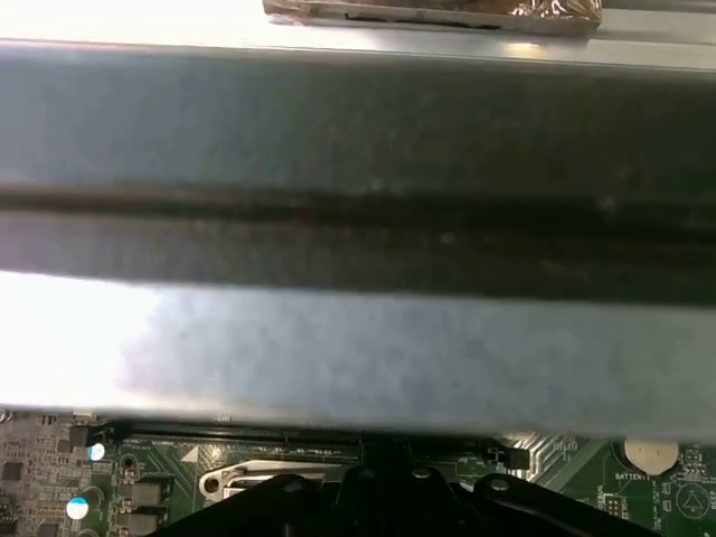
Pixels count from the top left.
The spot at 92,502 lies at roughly 158 millimeters from the camera.
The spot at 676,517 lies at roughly 163 millimeters from the camera.
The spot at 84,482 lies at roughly 163 millimeters from the camera.
